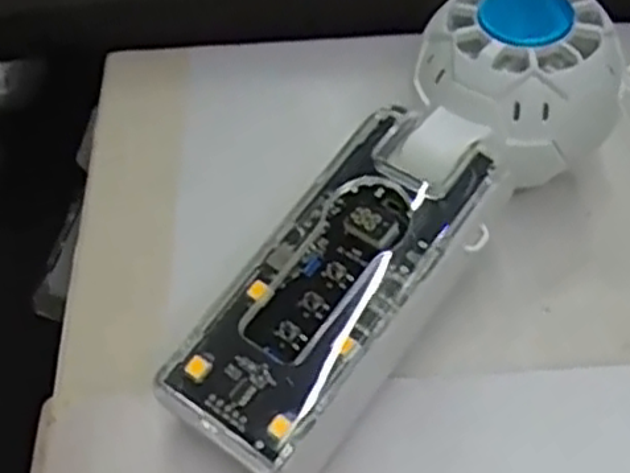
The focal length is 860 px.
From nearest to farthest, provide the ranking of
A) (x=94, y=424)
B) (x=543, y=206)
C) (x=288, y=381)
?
1. (x=288, y=381)
2. (x=94, y=424)
3. (x=543, y=206)

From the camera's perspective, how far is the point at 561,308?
247 mm

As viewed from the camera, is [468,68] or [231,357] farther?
[468,68]

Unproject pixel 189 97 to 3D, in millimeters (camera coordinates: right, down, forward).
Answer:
(-43, -48, 298)

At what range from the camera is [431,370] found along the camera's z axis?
23.7 cm

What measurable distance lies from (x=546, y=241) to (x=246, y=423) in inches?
4.25

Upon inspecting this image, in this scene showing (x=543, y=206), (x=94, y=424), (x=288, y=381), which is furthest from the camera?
(x=543, y=206)

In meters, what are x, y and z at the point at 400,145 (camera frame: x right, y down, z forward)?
(0.025, -0.026, 0.247)

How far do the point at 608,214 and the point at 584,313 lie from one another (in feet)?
0.140

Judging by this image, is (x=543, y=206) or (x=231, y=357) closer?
(x=231, y=357)

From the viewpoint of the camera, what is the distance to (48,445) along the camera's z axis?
239 millimetres

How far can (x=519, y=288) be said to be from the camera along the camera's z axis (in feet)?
0.813

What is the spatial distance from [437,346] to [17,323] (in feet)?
1.578

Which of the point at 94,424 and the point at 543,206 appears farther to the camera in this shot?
the point at 543,206

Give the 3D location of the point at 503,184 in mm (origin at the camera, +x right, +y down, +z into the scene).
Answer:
(52, -14, 237)

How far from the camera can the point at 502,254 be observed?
0.249 m

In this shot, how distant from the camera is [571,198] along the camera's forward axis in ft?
0.901

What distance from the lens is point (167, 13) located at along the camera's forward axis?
0.320 meters

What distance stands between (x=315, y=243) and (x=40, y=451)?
0.096m

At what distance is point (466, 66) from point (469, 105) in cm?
1.1

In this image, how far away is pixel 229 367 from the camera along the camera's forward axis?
21.7cm

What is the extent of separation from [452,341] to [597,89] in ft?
0.279

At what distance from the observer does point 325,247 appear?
232 millimetres
